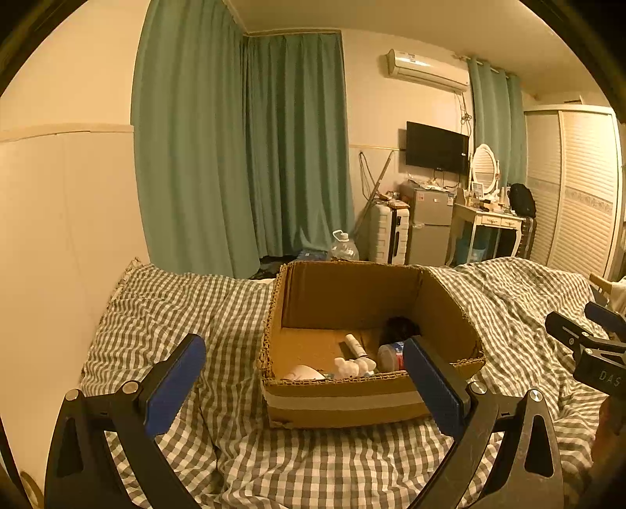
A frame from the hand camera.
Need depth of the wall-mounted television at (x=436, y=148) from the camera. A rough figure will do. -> From the lens, the wall-mounted television at (x=436, y=148) is about 1.9 meters away.
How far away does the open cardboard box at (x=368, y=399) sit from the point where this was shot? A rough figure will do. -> The open cardboard box at (x=368, y=399) lies at roughly 0.2 meters from the camera.
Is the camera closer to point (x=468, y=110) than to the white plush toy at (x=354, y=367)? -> no
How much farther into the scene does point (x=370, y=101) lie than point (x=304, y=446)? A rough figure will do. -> The difference in camera distance, point (x=370, y=101) minus point (x=304, y=446), is 1.6 meters.
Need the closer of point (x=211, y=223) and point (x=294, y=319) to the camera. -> Between point (x=211, y=223) and point (x=294, y=319), the one that comes first in depth is point (x=294, y=319).
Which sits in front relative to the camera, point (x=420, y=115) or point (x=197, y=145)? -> Of the two, point (x=420, y=115) and point (x=197, y=145), the one nearest the camera is point (x=197, y=145).
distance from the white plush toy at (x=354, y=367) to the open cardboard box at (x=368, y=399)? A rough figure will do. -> Measured point to point, the white plush toy at (x=354, y=367) and the open cardboard box at (x=368, y=399) are 0.1 meters apart.
